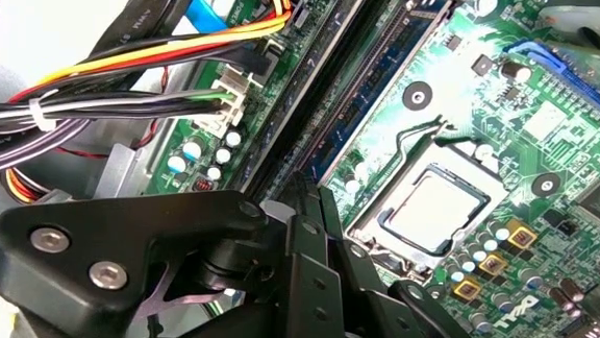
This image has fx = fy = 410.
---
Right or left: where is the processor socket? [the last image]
right
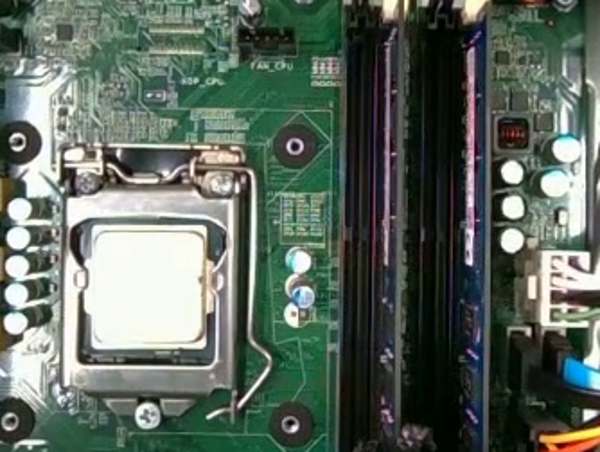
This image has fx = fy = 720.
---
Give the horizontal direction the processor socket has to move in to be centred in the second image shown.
right
